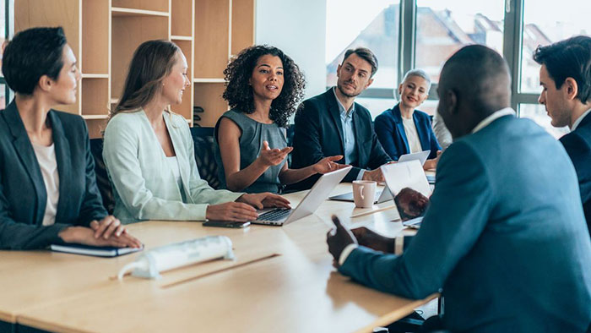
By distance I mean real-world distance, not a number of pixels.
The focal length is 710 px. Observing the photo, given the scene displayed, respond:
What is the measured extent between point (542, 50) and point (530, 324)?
133 cm

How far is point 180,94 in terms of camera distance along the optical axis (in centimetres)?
281

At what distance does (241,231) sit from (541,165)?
1013 millimetres

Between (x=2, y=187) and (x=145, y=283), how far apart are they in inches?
25.1

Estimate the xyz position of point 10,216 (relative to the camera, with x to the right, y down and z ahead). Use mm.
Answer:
(-827, 146, 2059)

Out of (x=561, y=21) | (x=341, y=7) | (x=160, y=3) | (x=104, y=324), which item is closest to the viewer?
(x=104, y=324)

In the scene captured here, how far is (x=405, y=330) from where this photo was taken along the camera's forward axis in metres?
3.14

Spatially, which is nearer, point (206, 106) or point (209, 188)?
point (209, 188)

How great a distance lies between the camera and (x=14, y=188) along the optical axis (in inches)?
81.0

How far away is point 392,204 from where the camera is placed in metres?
2.98

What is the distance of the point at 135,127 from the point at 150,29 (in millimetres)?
2459

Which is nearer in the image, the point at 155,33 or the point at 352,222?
the point at 352,222

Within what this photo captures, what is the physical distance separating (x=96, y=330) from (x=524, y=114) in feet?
17.4

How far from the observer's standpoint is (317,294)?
5.39 ft

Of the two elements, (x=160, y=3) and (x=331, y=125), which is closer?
(x=331, y=125)

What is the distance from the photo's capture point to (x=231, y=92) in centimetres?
352

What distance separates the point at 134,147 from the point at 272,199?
543 millimetres

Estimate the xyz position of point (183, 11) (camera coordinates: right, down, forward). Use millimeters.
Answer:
(-814, -1127, 5160)

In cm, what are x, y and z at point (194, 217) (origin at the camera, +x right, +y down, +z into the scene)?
(-35, 17, 243)

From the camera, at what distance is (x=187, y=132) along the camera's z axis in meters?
2.91

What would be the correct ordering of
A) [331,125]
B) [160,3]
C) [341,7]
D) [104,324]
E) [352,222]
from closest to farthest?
[104,324] < [352,222] < [331,125] < [160,3] < [341,7]

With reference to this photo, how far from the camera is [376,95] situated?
22.3ft

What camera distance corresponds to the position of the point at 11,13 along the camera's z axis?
4.23 metres
